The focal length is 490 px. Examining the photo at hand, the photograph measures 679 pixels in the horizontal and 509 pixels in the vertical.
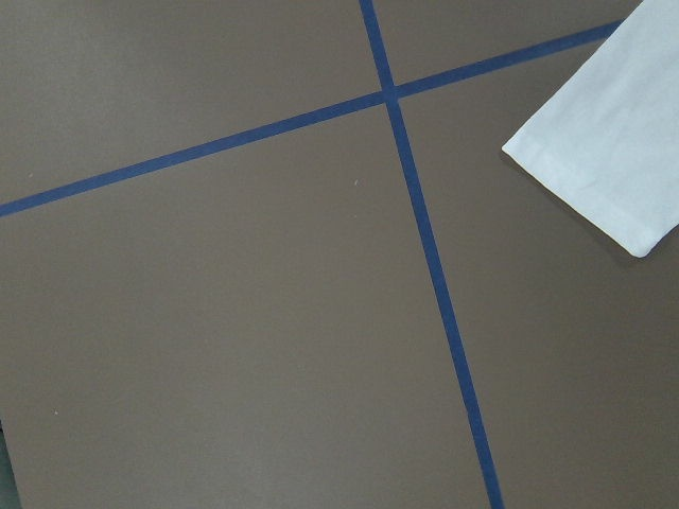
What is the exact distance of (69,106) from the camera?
1.370ft

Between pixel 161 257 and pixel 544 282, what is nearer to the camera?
pixel 544 282

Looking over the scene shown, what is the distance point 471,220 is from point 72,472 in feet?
1.29

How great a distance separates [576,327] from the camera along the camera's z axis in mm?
368

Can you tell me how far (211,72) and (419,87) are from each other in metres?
0.17

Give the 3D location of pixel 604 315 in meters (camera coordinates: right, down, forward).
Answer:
(0.196, 0.043, 0.365)

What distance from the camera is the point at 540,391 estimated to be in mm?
372

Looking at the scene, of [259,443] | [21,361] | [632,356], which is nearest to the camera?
[632,356]

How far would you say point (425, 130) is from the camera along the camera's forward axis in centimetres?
38.1

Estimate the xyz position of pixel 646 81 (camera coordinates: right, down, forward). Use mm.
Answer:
(225, -129, 360)

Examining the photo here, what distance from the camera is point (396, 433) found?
385 mm

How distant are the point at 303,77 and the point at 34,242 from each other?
269 mm

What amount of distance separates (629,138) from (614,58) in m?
0.06

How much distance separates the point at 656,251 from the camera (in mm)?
361

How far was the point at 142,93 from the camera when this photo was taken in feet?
1.34

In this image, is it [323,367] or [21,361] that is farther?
[21,361]

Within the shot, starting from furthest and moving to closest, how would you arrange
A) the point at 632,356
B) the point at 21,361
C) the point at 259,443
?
the point at 21,361 → the point at 259,443 → the point at 632,356

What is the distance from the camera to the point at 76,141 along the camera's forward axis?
417 millimetres

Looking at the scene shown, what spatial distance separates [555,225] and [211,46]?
1.004ft

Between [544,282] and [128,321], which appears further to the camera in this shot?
[128,321]

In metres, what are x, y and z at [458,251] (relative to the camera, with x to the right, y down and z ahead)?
(0.091, -0.004, 0.379)

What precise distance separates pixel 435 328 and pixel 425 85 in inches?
7.39

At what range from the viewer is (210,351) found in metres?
0.40
